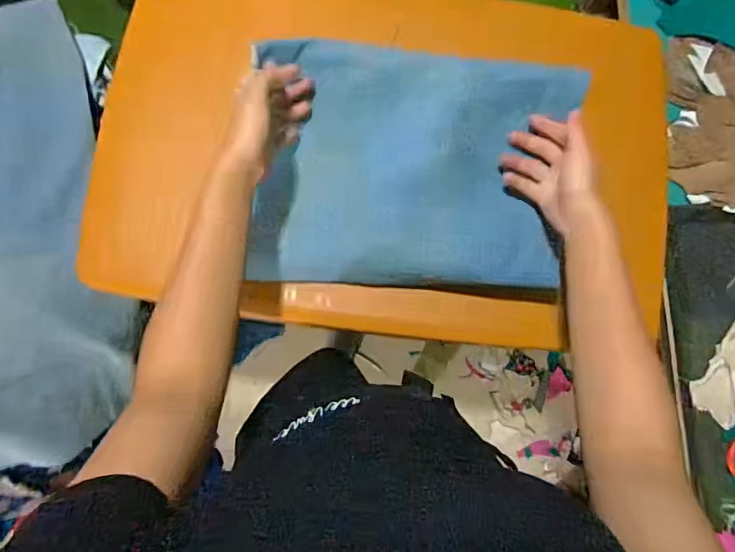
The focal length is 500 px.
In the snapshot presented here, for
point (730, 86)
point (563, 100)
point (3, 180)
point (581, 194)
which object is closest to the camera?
point (581, 194)

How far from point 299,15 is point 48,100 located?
393mm

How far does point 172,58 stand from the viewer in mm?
672

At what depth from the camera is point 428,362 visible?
4.407ft

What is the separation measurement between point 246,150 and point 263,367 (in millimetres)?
953

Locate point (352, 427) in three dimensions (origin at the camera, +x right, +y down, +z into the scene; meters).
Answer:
(-0.017, 0.174, 0.580)

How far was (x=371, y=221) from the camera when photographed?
60.0 centimetres

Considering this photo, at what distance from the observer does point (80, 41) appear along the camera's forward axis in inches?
31.60

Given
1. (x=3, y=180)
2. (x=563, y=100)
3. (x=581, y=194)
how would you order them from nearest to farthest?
(x=581, y=194) < (x=563, y=100) < (x=3, y=180)

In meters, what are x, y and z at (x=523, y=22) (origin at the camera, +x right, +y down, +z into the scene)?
(0.234, -0.382, 0.728)

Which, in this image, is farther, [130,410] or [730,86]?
[730,86]

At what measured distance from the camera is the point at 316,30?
0.739 metres

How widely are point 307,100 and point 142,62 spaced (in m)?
0.267

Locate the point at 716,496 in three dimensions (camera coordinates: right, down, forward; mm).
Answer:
(499, 314, 717)

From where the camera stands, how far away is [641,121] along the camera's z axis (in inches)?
26.75

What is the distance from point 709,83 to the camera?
77.4cm

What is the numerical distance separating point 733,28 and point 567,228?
26.68 inches

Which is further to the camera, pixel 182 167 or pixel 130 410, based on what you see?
pixel 182 167

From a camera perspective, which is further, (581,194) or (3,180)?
(3,180)

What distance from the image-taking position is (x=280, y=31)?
0.728m

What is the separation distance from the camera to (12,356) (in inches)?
30.41

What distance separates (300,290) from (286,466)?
0.666 feet

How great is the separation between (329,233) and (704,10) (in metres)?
0.781
